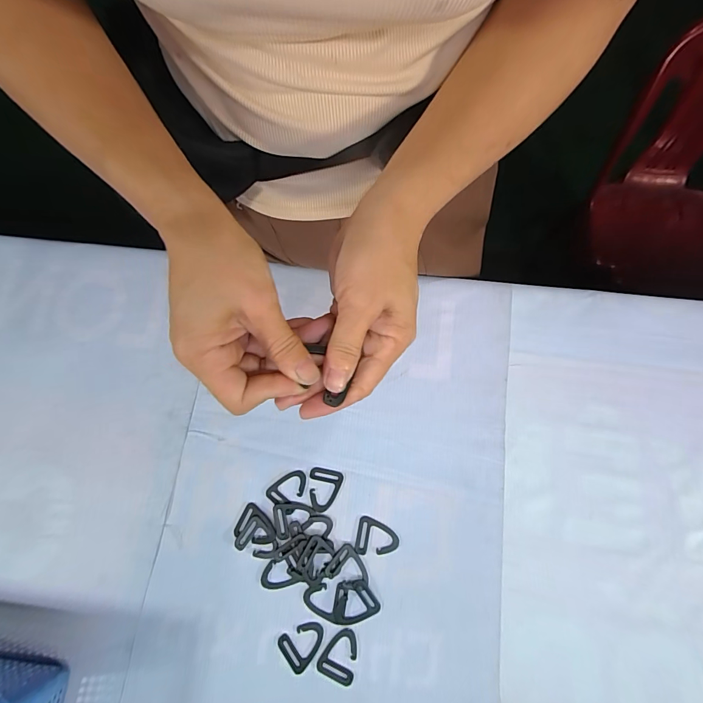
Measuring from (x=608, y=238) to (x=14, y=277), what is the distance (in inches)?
44.08

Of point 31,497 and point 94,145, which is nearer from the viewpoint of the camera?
point 94,145

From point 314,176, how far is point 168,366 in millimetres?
288

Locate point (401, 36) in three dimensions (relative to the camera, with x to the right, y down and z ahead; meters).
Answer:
(0.029, -0.184, 0.213)

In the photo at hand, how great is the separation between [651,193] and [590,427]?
85.4 cm

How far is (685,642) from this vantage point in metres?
0.355

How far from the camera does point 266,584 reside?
37.3cm

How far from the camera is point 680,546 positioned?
1.214 ft

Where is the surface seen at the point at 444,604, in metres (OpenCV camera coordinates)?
(0.094, 0.256, 0.367)

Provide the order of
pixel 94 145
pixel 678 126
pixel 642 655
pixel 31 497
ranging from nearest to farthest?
pixel 94 145, pixel 642 655, pixel 31 497, pixel 678 126

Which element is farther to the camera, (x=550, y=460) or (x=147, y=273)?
(x=147, y=273)

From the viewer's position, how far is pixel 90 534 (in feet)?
1.313

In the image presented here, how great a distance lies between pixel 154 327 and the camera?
448 millimetres

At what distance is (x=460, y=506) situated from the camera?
0.388 meters

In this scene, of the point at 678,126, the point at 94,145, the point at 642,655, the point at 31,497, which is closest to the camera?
the point at 94,145

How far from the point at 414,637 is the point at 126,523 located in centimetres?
32.4

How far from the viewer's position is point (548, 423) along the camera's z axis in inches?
15.93

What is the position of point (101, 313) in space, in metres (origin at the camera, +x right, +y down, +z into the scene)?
(-0.314, -0.048, 0.458)

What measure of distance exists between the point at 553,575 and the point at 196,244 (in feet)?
1.443

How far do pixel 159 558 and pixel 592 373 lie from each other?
517 millimetres

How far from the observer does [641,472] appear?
387 mm

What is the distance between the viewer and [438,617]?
0.365 metres

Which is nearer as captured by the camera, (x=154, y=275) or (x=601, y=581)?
(x=601, y=581)
